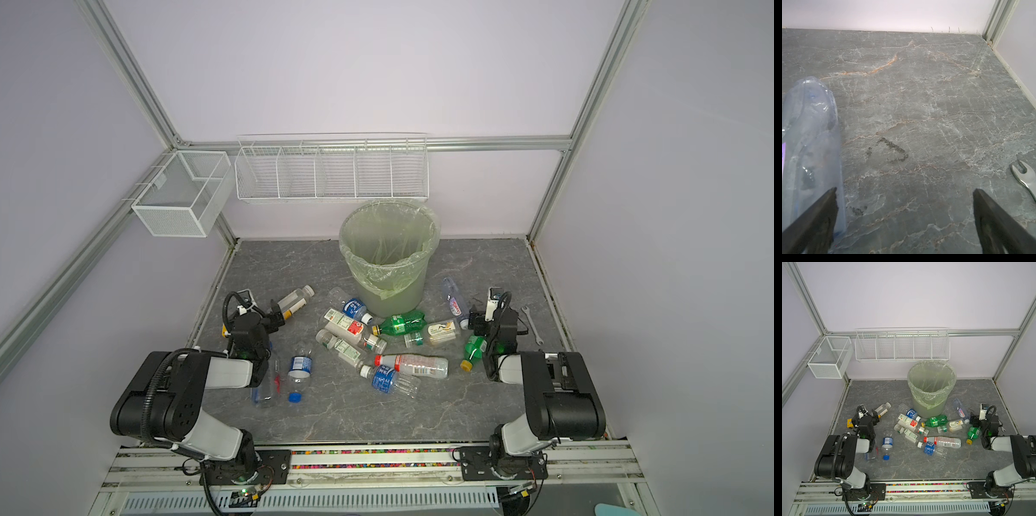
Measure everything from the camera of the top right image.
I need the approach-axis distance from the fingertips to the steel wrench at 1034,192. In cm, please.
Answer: Close to 5 centimeters.
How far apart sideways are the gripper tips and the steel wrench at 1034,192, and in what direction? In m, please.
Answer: 0.13 meters right or so.
